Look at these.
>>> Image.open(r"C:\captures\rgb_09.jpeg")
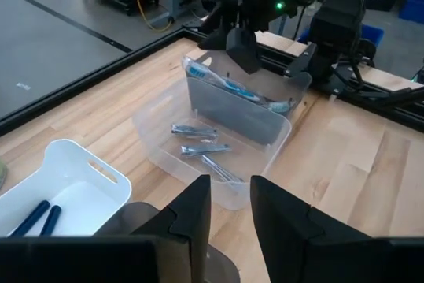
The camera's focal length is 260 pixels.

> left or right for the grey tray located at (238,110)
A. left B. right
B. right
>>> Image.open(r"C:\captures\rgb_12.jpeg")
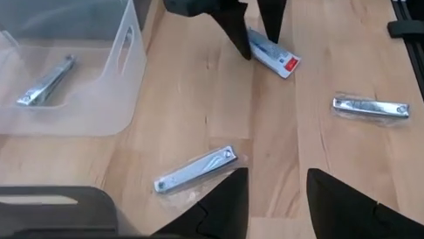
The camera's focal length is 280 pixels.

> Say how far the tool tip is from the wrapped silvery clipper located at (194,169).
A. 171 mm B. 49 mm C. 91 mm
A. 171 mm
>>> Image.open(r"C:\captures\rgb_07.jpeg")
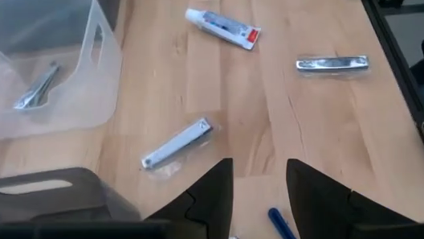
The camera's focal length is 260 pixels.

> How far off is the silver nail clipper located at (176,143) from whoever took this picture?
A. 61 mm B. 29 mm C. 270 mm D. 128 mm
C. 270 mm
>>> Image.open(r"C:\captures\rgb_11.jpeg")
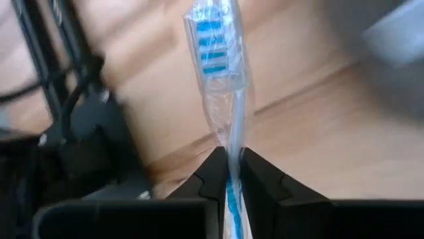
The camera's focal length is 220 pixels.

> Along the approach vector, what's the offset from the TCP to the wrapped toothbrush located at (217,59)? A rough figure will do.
16 mm
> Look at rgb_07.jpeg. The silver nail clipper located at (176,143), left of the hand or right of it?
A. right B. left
B. left
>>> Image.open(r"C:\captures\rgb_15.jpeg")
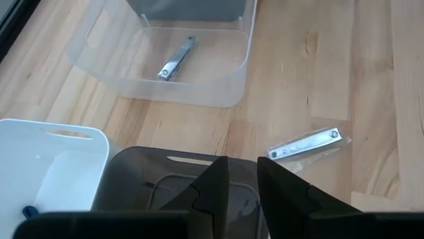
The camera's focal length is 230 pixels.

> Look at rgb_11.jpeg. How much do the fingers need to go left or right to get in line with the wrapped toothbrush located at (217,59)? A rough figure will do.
Left 8 mm
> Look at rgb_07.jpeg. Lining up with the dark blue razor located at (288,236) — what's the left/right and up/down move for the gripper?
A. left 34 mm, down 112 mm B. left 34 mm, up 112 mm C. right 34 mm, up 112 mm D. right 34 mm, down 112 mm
D. right 34 mm, down 112 mm
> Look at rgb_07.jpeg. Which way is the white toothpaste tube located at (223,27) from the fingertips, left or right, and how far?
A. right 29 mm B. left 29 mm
B. left 29 mm
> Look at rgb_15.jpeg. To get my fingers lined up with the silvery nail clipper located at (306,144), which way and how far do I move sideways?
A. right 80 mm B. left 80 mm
A. right 80 mm
